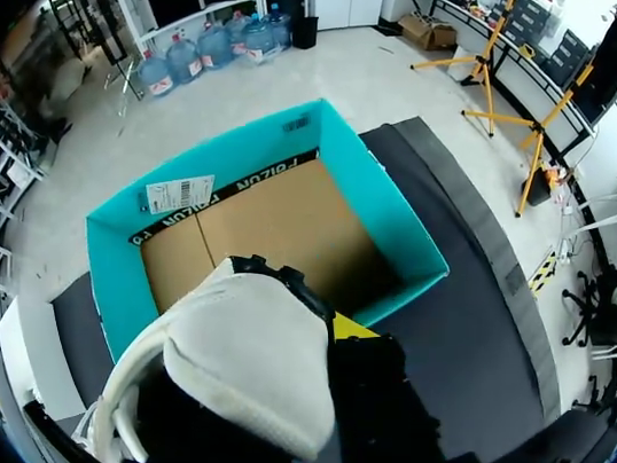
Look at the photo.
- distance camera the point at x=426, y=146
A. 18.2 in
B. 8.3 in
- A
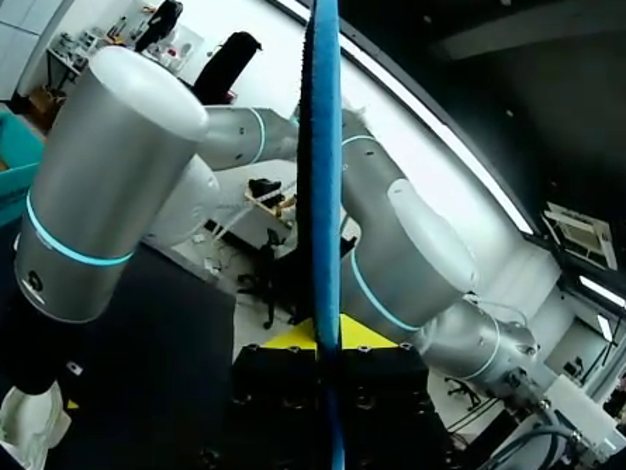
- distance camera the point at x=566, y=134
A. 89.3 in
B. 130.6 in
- A
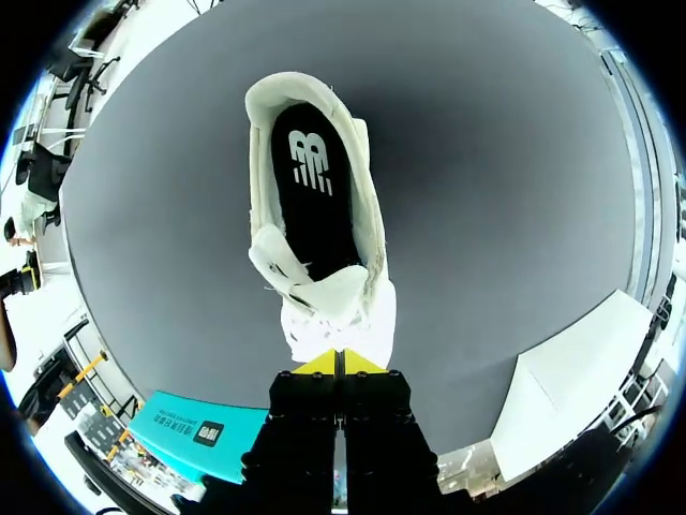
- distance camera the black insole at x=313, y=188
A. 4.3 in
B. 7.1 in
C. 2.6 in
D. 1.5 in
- B
